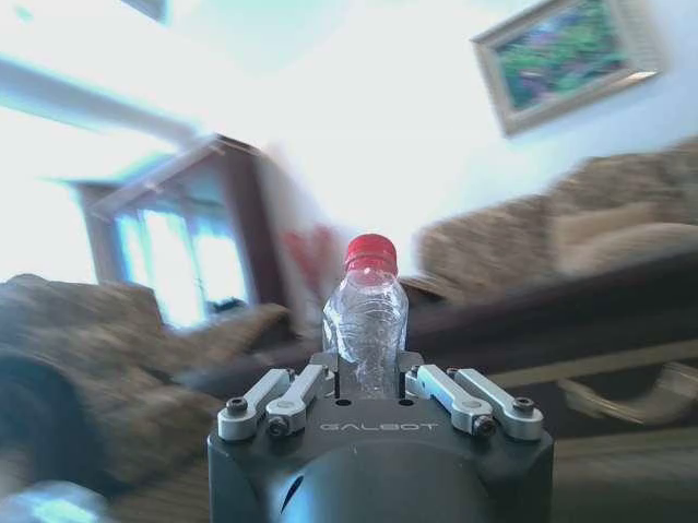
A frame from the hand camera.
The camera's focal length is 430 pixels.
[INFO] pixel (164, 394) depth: 47.6 inches
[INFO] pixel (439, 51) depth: 109.5 inches
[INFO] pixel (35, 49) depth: 98.2 inches
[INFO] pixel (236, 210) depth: 120.4 inches
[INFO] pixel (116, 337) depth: 63.8 inches
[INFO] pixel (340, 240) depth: 121.6 inches
